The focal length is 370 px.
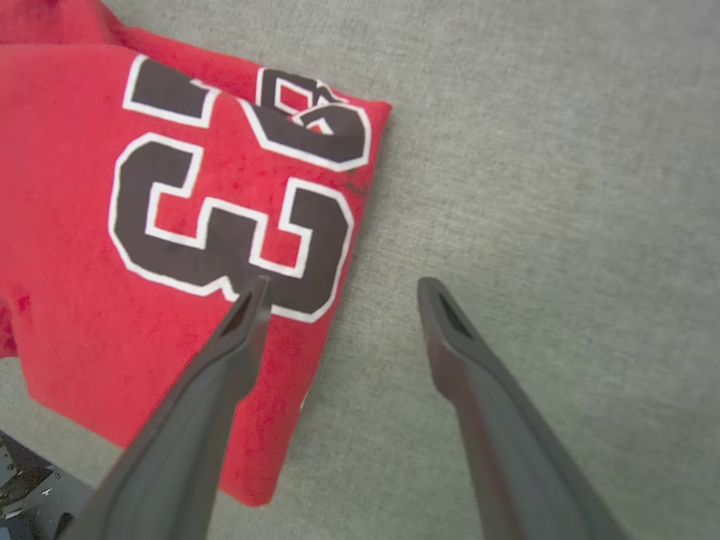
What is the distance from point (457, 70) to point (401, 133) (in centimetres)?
3.4

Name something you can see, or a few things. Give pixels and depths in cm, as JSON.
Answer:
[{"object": "garment", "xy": [12, 225], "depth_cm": 12.2}, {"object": "grey cushion", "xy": [613, 187], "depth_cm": 13.5}]

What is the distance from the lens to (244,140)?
0.111 m

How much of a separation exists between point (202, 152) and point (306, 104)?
0.167 feet

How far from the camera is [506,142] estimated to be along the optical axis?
5.54 inches

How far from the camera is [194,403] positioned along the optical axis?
0.067 meters

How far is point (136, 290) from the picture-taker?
0.118m

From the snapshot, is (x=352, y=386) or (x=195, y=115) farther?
(x=352, y=386)

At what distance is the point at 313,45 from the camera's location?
0.506ft

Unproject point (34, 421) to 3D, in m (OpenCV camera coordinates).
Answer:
(-0.165, 0.077, 0.173)

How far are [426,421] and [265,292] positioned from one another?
0.271 ft

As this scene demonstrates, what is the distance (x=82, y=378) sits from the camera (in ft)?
0.412

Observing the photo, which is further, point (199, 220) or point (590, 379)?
point (590, 379)

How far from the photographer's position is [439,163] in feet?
0.468

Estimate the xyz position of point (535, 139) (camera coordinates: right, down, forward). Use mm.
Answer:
(65, -49, 140)

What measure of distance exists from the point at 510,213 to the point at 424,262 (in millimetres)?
36

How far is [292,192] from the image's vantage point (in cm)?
11.4

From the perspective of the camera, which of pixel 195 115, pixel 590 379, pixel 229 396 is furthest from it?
pixel 590 379
